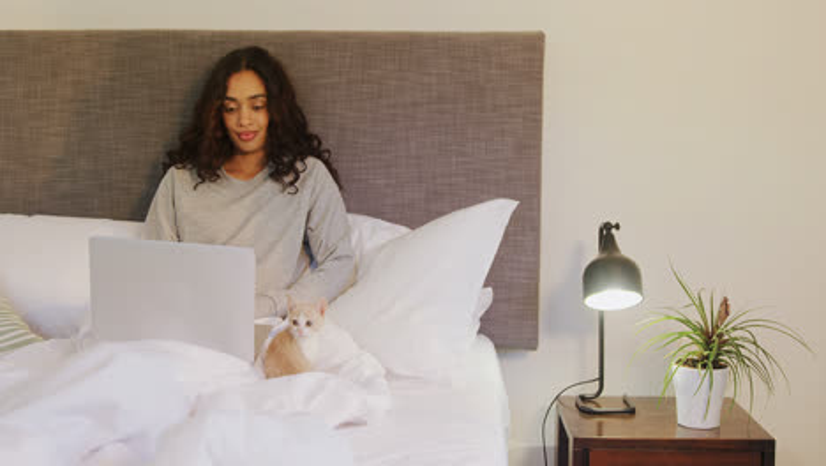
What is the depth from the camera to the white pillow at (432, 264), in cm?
212.7
